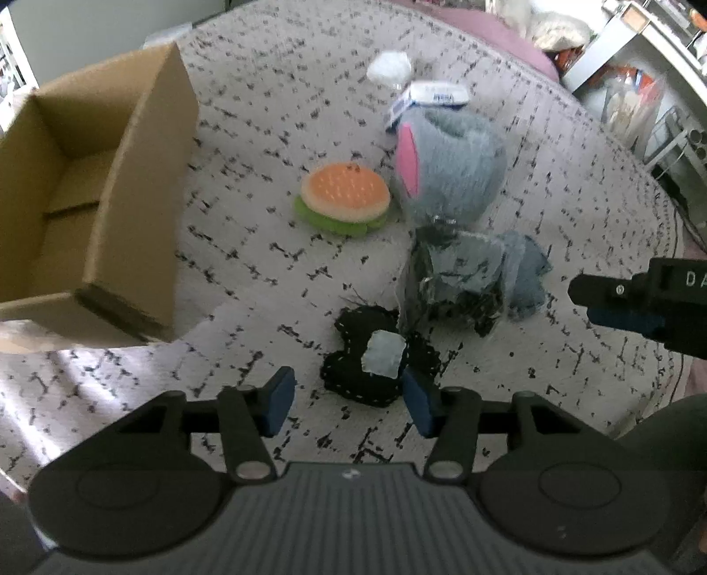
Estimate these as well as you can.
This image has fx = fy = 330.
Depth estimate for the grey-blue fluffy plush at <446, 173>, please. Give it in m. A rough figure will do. Depth: 0.18 m.
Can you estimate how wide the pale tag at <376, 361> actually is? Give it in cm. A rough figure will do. Somewhere near 2 cm.
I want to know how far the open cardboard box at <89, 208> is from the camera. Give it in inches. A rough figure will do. Somewhere near 8 in.
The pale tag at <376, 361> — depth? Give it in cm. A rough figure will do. The camera is 17 cm from the pale tag at <376, 361>.
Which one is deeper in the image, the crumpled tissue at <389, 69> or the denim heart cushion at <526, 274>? the crumpled tissue
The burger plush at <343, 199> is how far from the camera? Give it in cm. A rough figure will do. The burger plush at <343, 199> sits about 20 cm away.
